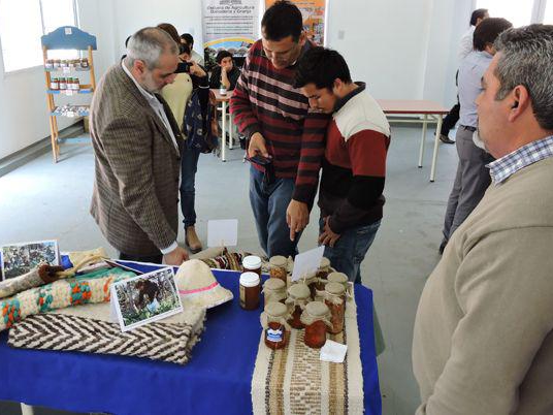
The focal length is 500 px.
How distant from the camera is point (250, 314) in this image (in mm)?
1546

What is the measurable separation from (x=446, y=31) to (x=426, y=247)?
14.7 ft

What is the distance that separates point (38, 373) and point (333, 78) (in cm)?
129

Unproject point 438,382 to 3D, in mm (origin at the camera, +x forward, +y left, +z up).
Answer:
(922, -291, -315)

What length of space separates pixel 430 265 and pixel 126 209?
7.26 ft

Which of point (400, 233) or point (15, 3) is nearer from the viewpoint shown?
point (400, 233)

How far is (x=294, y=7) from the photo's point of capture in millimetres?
1931

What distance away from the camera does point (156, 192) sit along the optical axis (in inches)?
72.0

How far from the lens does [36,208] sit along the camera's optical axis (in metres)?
4.09

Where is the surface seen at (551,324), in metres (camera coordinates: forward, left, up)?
(0.81, -0.43, -0.18)

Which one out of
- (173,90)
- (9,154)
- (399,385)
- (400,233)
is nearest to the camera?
(399,385)

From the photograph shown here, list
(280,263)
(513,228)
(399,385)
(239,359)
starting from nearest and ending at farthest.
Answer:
(513,228)
(239,359)
(280,263)
(399,385)

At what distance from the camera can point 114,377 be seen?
1322 mm

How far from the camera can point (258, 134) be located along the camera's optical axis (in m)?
2.13

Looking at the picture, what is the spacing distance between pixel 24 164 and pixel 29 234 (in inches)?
81.9

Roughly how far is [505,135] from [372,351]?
0.74m

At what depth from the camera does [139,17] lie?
7.42 m

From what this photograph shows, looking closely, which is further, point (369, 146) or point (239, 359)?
point (369, 146)

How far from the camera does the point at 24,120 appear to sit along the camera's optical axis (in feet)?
17.9

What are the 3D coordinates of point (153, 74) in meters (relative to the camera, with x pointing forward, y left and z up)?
(1.72, 0.43, 0.46)

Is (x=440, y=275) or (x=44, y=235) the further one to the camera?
(x=44, y=235)

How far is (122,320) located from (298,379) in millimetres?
511

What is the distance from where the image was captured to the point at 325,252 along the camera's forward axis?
2.00 m
